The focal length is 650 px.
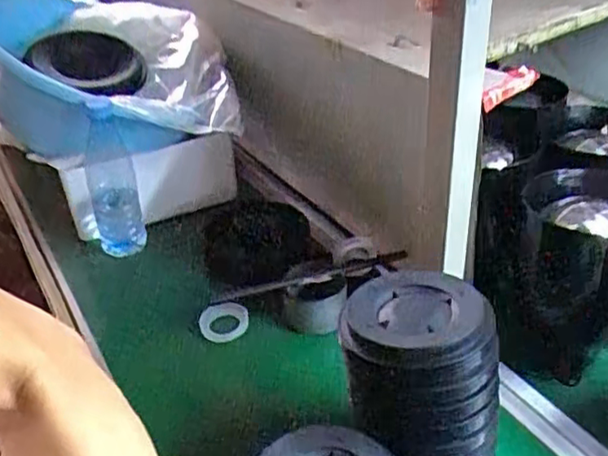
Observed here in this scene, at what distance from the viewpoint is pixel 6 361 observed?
1.056 feet

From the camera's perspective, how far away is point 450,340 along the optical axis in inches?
18.72

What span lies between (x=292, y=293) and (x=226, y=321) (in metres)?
0.098

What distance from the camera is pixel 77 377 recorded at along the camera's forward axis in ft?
1.179

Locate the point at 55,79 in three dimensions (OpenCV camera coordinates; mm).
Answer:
(-323, -194, 845)

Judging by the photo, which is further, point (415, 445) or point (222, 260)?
point (222, 260)

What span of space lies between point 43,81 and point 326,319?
0.477 meters

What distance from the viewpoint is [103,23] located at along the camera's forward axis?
3.592ft

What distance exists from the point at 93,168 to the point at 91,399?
55.8 centimetres

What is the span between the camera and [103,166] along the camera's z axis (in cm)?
86.9

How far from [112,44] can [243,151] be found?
0.877 feet

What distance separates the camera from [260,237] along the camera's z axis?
98.7cm

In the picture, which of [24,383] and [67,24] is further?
[67,24]

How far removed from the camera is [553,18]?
755mm

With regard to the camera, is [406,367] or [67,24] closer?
[406,367]

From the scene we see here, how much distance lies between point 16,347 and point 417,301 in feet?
1.034

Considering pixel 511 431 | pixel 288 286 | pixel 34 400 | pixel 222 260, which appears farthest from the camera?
pixel 222 260

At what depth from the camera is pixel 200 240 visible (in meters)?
1.044

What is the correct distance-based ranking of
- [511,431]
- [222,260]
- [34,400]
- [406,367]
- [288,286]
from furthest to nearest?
[222,260], [288,286], [511,431], [406,367], [34,400]

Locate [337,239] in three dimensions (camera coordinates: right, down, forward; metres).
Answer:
(0.047, 0.016, 0.895)

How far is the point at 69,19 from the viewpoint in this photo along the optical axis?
1.031 m

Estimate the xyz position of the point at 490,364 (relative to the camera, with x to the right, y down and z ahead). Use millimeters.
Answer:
(140, 103, 488)

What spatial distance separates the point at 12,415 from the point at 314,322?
439 millimetres
